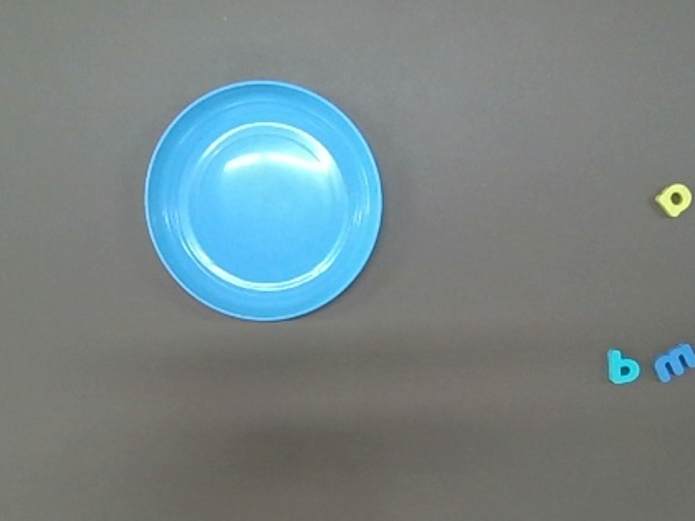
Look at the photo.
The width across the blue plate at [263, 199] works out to twenty centimetres.
